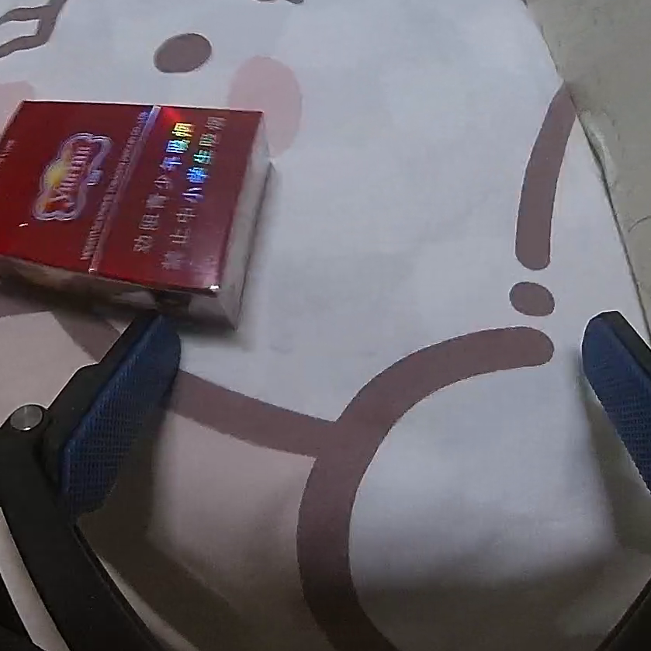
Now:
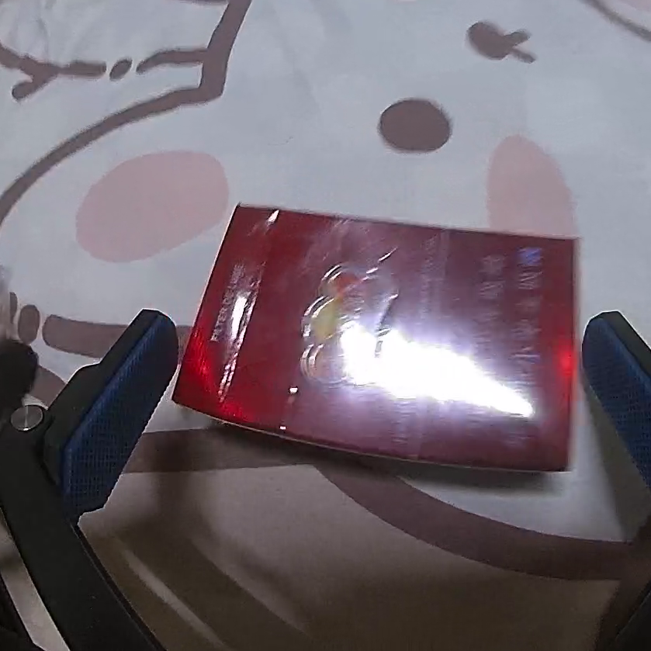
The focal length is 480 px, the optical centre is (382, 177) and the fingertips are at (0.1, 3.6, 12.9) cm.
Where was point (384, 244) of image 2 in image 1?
[109, 120]
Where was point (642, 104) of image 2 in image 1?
[400, 33]
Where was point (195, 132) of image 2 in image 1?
[22, 68]
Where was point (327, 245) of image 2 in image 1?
[71, 122]
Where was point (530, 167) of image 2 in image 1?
[269, 79]
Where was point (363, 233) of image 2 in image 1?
[96, 113]
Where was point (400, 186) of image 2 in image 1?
[158, 97]
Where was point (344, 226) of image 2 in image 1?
[85, 109]
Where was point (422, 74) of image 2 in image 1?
[201, 16]
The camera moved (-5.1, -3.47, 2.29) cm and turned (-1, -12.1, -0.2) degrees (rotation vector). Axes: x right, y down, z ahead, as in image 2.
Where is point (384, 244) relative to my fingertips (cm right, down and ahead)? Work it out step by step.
Match in image 1: (109, 120)
Lens distortion: too large to triangulate
Estimated depth ~ 11.0 cm
Right of the camera = (x - centre x) * depth / focal length = (384 - 382) * 11.0 / 480 = 0.0 cm
Down from the camera = (y - centre y) * depth / focal length = (244 - 177) * 11.0 / 480 = 1.5 cm
From the fingertips = (right, down, depth) - fingertips = (0.0, 1.5, 11.0) - (0.1, 3.6, 12.9) = (-0.1, -2.1, -1.9) cm
Between the fingers? no
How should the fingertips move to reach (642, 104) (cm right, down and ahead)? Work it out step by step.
Match in image 1: (400, 33)
Lens distortion: too large to triangulate
Estimated depth ~ 16.1 cm
Right of the camera ~ 9.8 cm
Down from the camera ~ -2.8 cm
From the fingertips = (right, down, depth) - fingertips = (9.8, -2.8, 16.1) - (0.1, 3.6, 12.9) = (9.7, -6.4, 3.2) cm
Between the fingers? no
